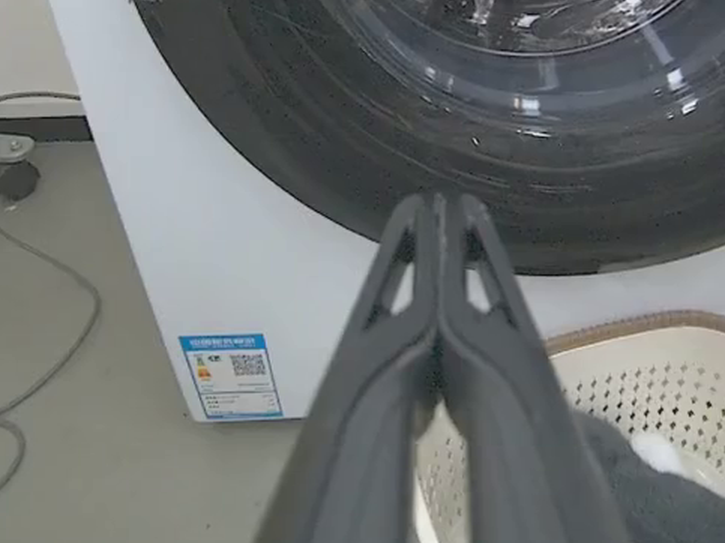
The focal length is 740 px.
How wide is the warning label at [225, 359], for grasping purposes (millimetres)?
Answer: 68
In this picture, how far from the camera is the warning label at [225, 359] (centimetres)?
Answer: 60.6
